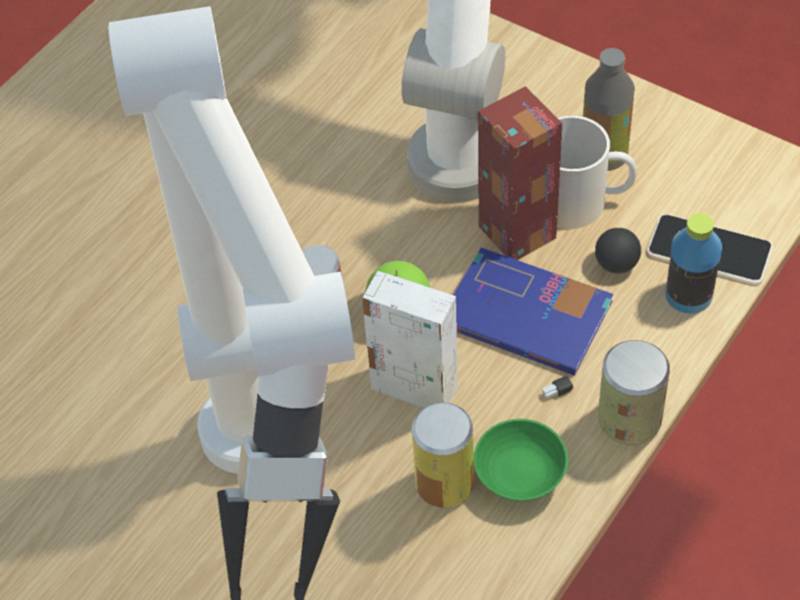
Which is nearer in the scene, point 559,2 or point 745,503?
point 745,503

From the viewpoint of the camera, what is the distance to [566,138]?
2092mm

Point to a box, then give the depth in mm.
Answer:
(518, 173), 1938 mm

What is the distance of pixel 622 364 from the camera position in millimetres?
1841

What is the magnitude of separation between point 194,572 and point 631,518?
1.211m

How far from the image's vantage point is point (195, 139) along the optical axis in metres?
1.462

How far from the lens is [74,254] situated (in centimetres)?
210.7

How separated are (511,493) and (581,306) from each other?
0.268 meters

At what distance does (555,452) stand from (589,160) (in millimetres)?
419

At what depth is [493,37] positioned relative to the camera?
2.305m

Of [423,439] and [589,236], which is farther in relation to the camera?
[589,236]

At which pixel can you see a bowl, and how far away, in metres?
(520,459), 1.897 metres

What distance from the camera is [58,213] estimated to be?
7.050ft

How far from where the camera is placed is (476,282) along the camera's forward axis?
203.6 centimetres

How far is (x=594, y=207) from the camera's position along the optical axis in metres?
2.080

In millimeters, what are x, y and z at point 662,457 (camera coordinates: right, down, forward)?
(461, 277, 2939)

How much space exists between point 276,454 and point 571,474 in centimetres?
46.4

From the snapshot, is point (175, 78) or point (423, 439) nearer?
point (175, 78)

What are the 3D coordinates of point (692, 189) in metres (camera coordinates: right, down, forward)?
(0.372, -0.141, 2.128)
